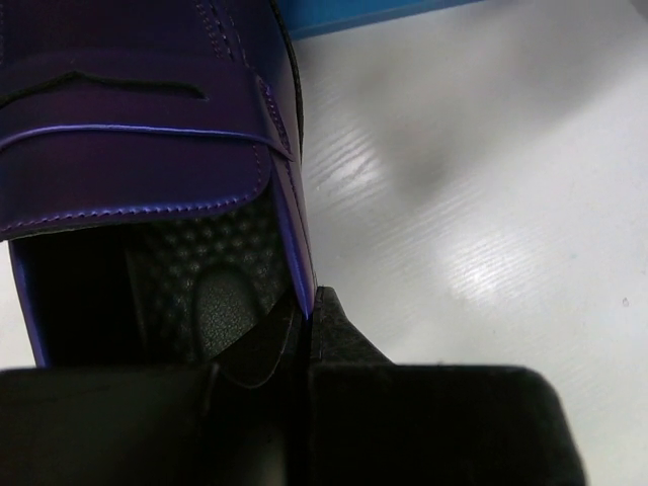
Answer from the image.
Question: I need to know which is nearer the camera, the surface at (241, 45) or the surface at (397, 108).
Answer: the surface at (241, 45)

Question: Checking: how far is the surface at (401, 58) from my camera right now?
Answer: 22.0 cm

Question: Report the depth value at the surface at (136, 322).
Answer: 17.4 cm

